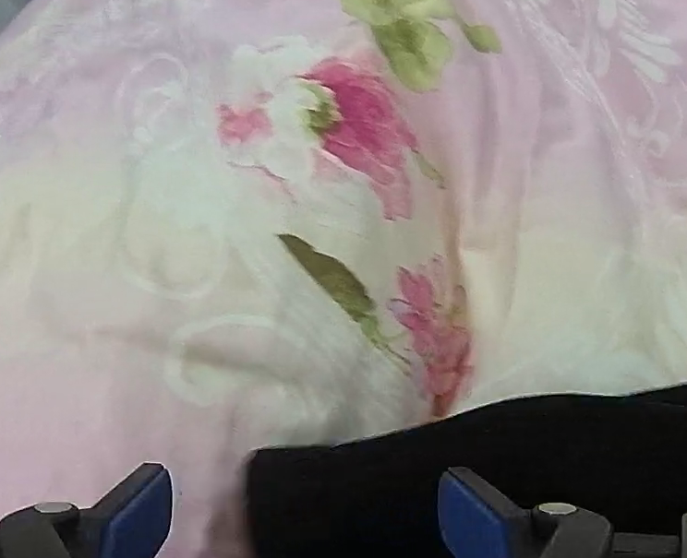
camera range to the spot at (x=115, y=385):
25 centimeters
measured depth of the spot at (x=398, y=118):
35 centimeters
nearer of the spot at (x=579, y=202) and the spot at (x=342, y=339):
the spot at (x=342, y=339)
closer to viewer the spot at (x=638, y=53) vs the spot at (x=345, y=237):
the spot at (x=345, y=237)
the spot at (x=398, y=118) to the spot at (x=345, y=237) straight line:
9 centimeters
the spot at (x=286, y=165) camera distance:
31 centimeters
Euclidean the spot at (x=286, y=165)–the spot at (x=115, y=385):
13 centimeters
